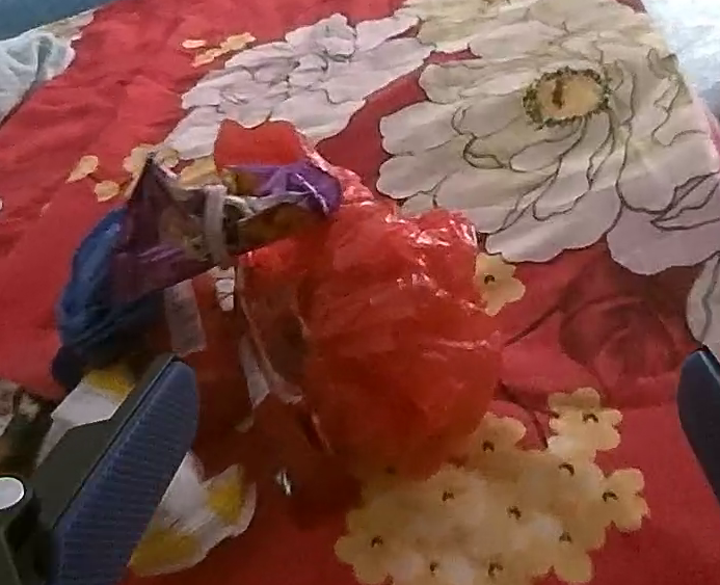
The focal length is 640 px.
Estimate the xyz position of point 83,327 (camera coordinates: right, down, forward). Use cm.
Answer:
(-10.2, 1.6, 22.2)

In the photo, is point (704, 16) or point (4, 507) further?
point (704, 16)

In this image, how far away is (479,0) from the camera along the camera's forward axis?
0.377 meters

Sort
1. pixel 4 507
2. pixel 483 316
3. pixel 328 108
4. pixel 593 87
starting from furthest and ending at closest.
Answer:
pixel 328 108 → pixel 593 87 → pixel 483 316 → pixel 4 507

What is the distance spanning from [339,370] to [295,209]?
0.164 ft

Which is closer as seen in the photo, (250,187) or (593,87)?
(250,187)

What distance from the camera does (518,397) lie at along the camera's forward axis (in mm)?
191

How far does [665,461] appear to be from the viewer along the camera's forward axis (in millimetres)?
162

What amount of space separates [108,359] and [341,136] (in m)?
0.157

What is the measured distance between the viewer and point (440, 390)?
0.527ft

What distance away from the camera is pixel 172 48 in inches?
18.05

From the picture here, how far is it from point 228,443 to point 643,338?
5.48 inches

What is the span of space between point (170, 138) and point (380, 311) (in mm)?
255

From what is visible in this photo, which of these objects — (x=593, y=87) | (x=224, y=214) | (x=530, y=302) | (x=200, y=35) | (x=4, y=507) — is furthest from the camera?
(x=200, y=35)

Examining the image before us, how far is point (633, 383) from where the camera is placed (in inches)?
7.19

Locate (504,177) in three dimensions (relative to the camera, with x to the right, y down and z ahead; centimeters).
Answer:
(6.0, -4.8, 25.8)

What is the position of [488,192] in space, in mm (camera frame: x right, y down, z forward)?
(53, -41, 257)

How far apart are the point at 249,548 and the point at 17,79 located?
48.7cm

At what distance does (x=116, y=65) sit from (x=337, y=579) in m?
0.461

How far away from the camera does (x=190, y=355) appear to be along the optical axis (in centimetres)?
21.4

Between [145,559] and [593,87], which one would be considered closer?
[145,559]

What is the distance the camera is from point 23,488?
0.075 meters

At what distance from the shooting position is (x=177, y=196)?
193 mm
